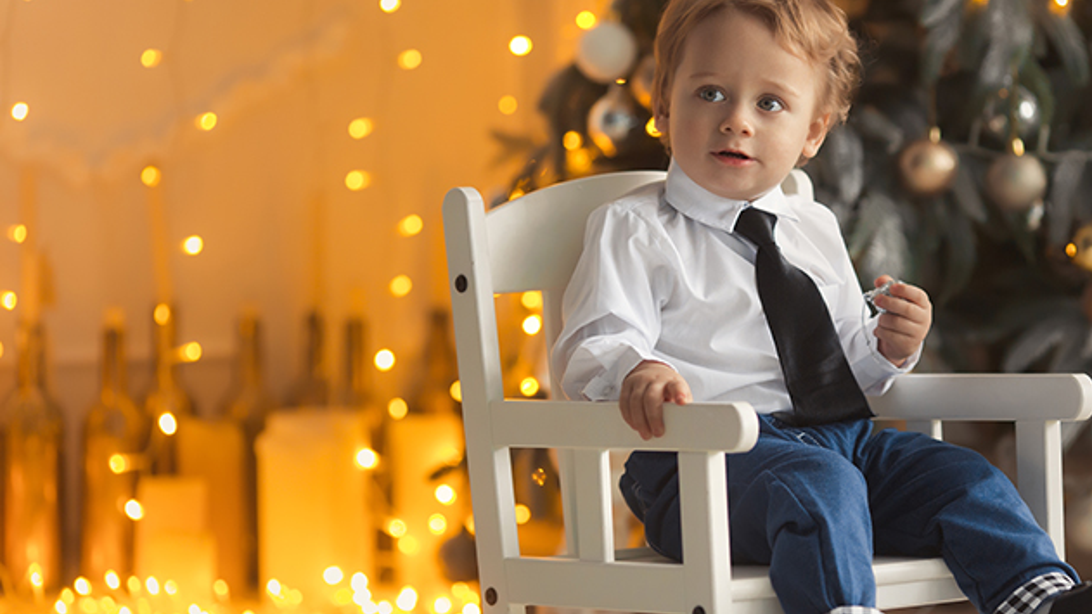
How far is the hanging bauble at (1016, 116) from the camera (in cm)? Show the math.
Endpoints: (982, 113), (1042, 113)
Real size ~ 6.2 cm
Size in the image = 1042 - 982 = 60 px
Focal length ~ 2780 px
Distance = focal length * real size / size in the image = 2780 * 6.2 / 60 = 287.3 cm
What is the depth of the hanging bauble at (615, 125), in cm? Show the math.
Endpoints: (630, 95), (594, 144)
Real size ~ 6.3 cm
Size in the image = sqrt((630 - 594)**2 + (144 - 95)**2) = 61 px
Distance = focal length * real size / size in the image = 2780 * 6.3 / 61 = 287.1 cm
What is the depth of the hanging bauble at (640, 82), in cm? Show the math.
Endpoints: (648, 55), (644, 108)
Real size ~ 5.5 cm
Size in the image = sqrt((648 - 644)**2 + (108 - 55)**2) = 53 px
Distance = focal length * real size / size in the image = 2780 * 5.5 / 53 = 288.5 cm
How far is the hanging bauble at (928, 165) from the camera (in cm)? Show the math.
Endpoints: (904, 184), (953, 149)
Real size ~ 6.2 cm
Size in the image = sqrt((953 - 904)**2 + (184 - 149)**2) = 60 px
Distance = focal length * real size / size in the image = 2780 * 6.2 / 60 = 287.3 cm
